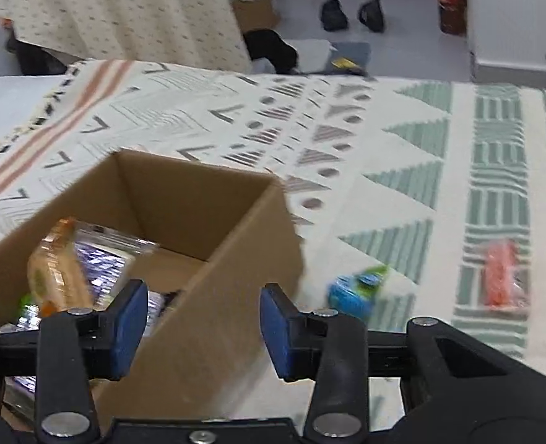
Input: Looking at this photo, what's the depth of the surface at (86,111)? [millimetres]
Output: I'd say 639 mm.
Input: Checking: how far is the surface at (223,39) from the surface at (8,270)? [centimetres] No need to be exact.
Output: Close to 74 cm.
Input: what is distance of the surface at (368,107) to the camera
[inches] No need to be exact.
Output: The depth is 20 in.
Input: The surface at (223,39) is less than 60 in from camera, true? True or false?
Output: true
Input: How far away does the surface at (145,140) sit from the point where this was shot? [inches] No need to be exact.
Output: 21 in, roughly.
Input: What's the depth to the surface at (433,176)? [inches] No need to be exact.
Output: 16 in or so.
